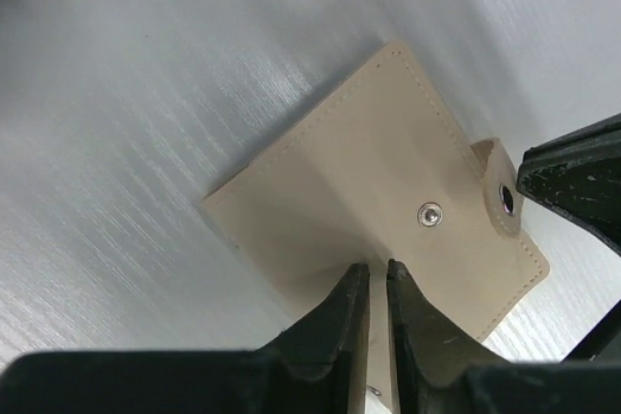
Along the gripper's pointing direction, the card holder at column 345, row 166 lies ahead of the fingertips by 2.0 centimetres.
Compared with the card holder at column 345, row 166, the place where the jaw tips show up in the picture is lower.
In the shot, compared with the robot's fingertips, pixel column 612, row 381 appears lower.
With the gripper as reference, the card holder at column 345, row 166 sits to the left.
